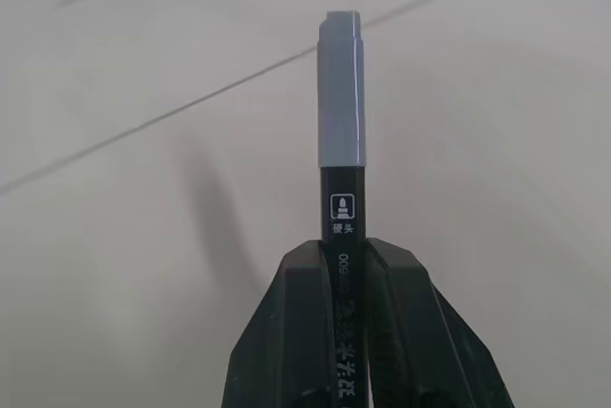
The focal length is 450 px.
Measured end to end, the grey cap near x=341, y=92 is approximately 3 cm.
